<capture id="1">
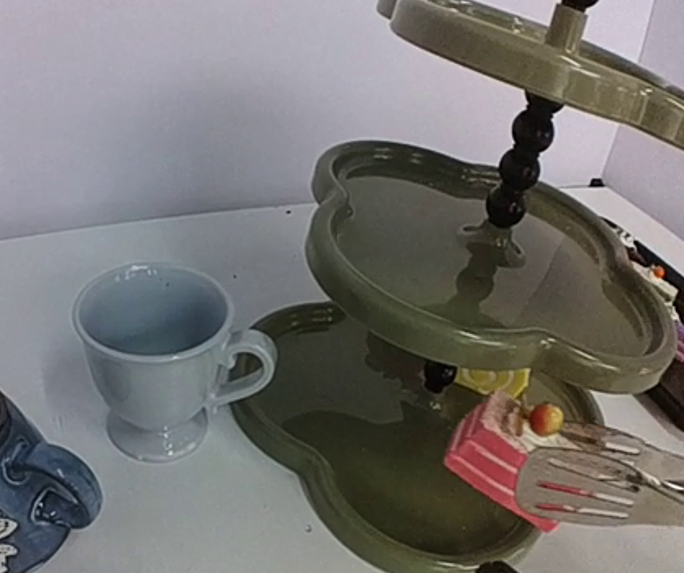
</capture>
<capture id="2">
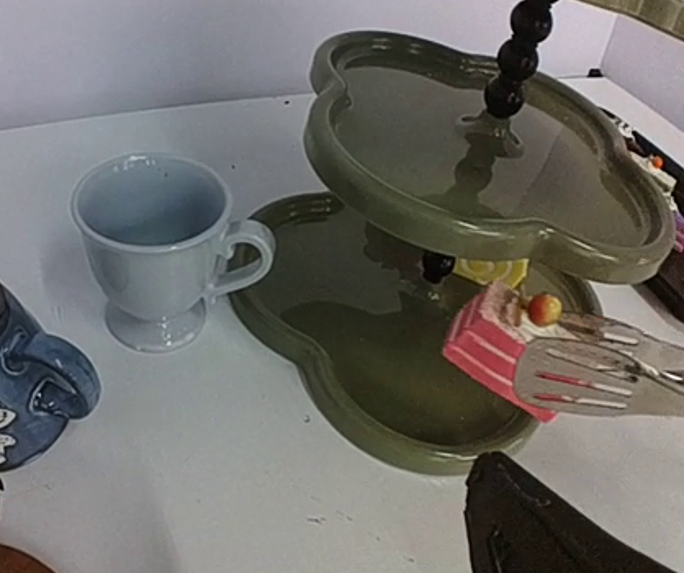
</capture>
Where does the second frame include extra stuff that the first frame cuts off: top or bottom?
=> Bottom.
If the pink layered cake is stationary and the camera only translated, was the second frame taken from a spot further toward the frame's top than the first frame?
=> No.
